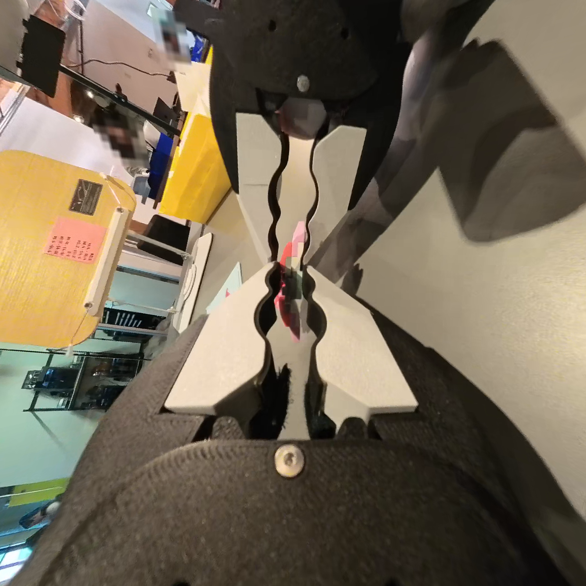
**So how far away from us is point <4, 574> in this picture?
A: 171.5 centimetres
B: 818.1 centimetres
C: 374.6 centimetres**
C

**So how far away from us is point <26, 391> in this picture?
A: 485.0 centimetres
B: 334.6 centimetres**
A

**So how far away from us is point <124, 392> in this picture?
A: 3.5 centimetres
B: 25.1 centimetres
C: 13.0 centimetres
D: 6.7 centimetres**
D

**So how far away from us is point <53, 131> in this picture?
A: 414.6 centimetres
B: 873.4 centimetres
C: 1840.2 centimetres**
A

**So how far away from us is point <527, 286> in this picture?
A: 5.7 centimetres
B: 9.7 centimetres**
B

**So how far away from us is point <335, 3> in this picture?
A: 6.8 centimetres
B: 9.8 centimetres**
B

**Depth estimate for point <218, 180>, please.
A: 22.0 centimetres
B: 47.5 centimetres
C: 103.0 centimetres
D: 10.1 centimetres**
B

